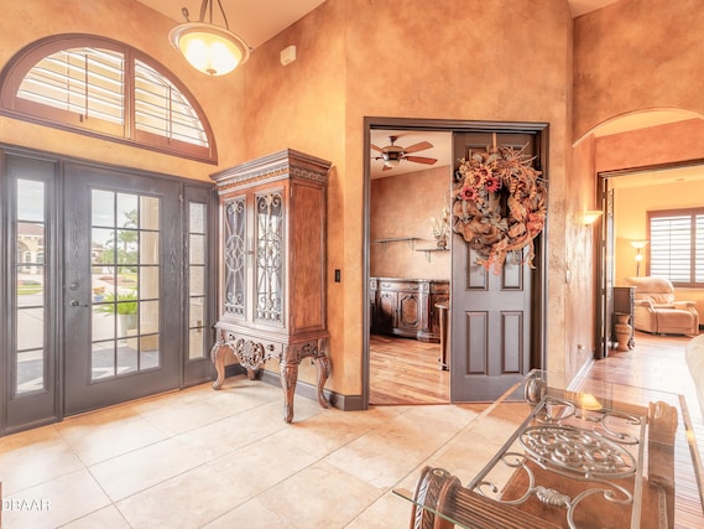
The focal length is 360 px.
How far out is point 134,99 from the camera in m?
3.36

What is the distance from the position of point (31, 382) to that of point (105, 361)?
507 mm

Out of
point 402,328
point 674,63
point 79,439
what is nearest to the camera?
point 79,439

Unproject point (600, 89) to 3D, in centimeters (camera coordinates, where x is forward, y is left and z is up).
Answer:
(343, -235, 165)

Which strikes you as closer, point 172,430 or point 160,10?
point 172,430

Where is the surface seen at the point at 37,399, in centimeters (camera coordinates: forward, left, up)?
(278, 246, -106)

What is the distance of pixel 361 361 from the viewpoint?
3.25m

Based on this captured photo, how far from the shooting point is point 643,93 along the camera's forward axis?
3236 millimetres

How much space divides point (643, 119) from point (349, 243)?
4.30 m

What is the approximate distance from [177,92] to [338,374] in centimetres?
327

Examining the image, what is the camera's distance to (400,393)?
11.8 ft

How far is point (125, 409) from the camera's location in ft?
10.3

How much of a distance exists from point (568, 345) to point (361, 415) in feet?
6.97

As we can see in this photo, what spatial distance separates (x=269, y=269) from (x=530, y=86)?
2.88 m

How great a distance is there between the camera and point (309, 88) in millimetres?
3507

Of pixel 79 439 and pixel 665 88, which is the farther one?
pixel 665 88

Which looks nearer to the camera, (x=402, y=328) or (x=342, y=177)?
(x=342, y=177)

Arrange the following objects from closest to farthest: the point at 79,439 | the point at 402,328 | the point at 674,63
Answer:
the point at 79,439
the point at 674,63
the point at 402,328

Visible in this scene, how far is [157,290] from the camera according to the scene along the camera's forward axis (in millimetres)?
3488

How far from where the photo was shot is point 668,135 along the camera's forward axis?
15.6 ft

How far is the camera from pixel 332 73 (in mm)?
3293

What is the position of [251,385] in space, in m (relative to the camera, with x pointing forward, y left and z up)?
(3.79, 1.06, -1.28)

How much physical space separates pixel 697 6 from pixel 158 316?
5437mm
